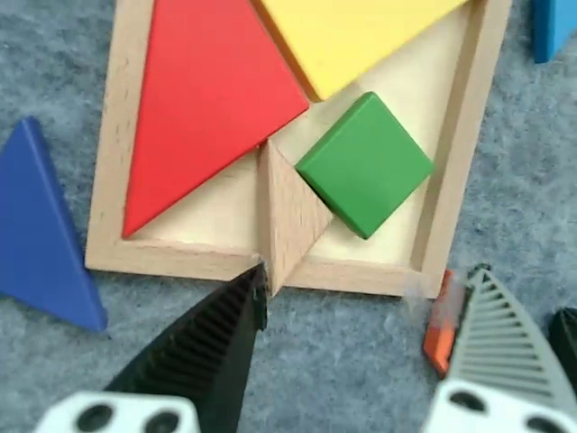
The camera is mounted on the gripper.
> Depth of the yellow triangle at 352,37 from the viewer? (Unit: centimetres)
12.6 cm
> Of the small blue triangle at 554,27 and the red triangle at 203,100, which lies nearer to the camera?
The red triangle
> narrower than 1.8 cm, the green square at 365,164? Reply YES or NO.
NO
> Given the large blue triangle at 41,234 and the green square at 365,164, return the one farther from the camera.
The green square
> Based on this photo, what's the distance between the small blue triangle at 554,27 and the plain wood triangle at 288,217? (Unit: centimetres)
11.6 cm
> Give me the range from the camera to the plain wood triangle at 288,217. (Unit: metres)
0.131 m
